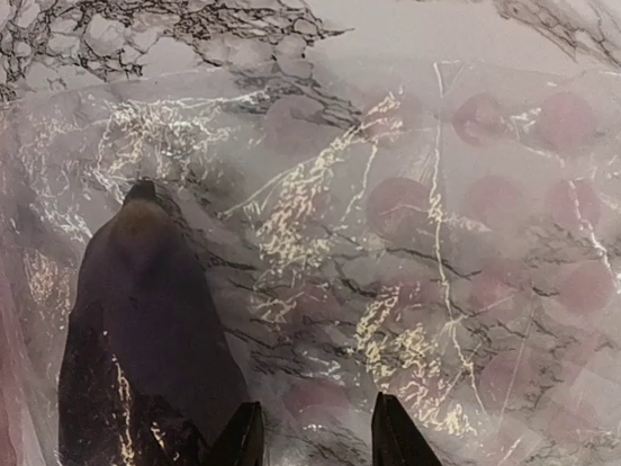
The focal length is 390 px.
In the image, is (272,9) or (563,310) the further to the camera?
(272,9)

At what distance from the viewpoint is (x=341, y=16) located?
0.168 metres

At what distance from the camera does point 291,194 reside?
0.531 feet

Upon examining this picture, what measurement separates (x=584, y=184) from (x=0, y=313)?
1.040ft

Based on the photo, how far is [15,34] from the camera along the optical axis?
0.634 ft

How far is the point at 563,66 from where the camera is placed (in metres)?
0.155

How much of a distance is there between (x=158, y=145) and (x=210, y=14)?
0.248ft

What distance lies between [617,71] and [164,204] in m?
0.244

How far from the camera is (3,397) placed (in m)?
0.168

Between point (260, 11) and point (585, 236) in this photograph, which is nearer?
point (585, 236)

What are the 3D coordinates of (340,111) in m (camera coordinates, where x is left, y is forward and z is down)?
(-0.013, 0.163, -0.053)

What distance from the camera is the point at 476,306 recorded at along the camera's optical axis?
0.492 ft

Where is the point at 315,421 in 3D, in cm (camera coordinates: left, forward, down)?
(-0.2, 15.2, 8.0)

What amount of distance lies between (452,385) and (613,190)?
12.0 centimetres

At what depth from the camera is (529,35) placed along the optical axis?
15.8 cm

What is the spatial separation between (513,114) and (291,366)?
14.9 centimetres

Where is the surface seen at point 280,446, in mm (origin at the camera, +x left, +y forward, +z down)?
(13, 152, 93)

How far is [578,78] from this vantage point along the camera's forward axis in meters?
0.153

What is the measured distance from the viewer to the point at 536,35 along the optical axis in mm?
157

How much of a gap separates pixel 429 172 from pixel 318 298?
7.0cm
